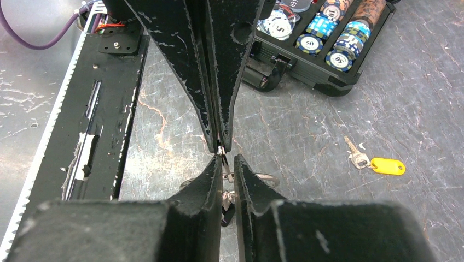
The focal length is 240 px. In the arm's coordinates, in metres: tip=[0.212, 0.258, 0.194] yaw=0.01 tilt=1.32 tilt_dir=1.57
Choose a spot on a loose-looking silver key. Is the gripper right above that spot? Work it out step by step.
Loose-looking silver key: at (360, 159)
Spot straight below the gripper: (226, 200)
Offset right in the image ≈ 0.194 m
Offset up in the image ≈ 0.059 m
Image right, in the arm's axes = (cos(yaw), sin(yaw)) = (cos(0.01), sin(0.01)) = (1.000, 0.010)
Image up, in the arm's axes = (-sin(yaw), cos(yaw)) = (-0.010, 1.000)
Move = offset right × image right + offset up × image up = 0.194 × (1.000, 0.010) + 0.059 × (-0.010, 1.000) = (0.193, 0.061) m
New position = tip + move = (0.212, 0.258) + (0.193, 0.061) = (0.405, 0.319) m
Distance to move = √(0.193² + 0.061²) = 0.202 m
Lined up (within 0.02 m)? 0.202 ≥ 0.02, so no
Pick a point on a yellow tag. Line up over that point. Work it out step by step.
Yellow tag: at (390, 166)
Spot straight below the gripper: (226, 200)
Offset right in the image ≈ 0.232 m
Offset up in the image ≈ 0.048 m
Image right, in the arm's axes = (cos(yaw), sin(yaw)) = (cos(0.01), sin(0.01)) = (1.000, 0.010)
Image up, in the arm's axes = (-sin(yaw), cos(yaw)) = (-0.010, 1.000)
Move = offset right × image right + offset up × image up = 0.232 × (1.000, 0.010) + 0.048 × (-0.010, 1.000) = (0.232, 0.050) m
New position = tip + move = (0.212, 0.258) + (0.232, 0.050) = (0.444, 0.308) m
Distance to move = √(0.232² + 0.050²) = 0.237 m
Lined up before the move (within 0.02 m)? 0.237 ≥ 0.02, so no
